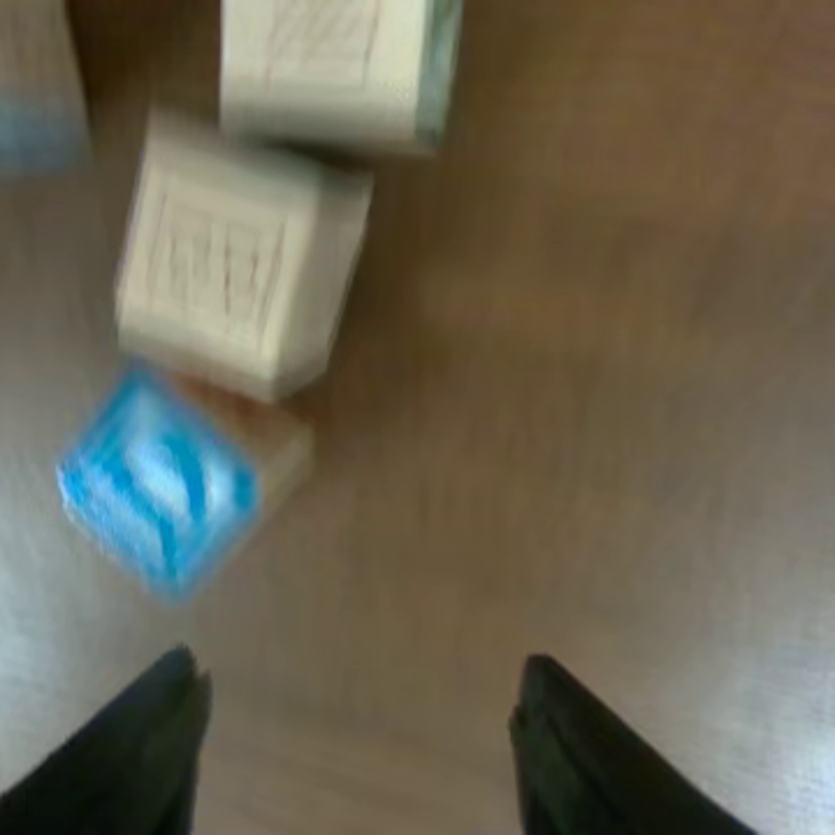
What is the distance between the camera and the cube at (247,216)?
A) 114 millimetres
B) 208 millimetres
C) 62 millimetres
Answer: A
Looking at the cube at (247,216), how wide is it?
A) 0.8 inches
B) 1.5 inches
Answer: B
